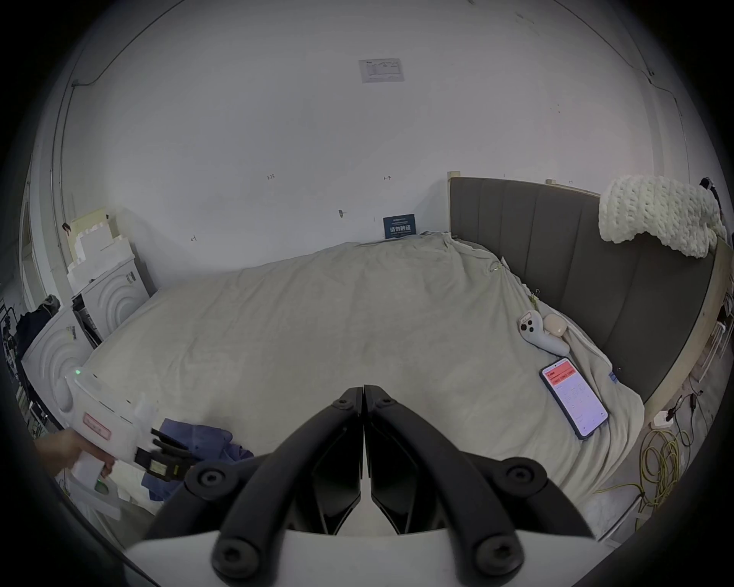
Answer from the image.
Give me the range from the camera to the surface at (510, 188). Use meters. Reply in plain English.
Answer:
From the lens, the surface at (510, 188) is about 0.530 m away.
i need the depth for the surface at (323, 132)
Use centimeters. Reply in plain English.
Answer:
The surface at (323, 132) sits 90.4 cm from the camera.
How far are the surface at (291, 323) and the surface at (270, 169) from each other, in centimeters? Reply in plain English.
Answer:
distance from the surface at (291, 323) to the surface at (270, 169) is roughly 90.3 cm
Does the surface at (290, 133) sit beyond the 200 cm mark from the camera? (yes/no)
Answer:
No
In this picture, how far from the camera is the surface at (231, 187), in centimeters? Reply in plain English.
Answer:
From the viewpoint of this photo, the surface at (231, 187) is 98.1 cm away.
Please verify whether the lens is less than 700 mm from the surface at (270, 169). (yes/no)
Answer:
No
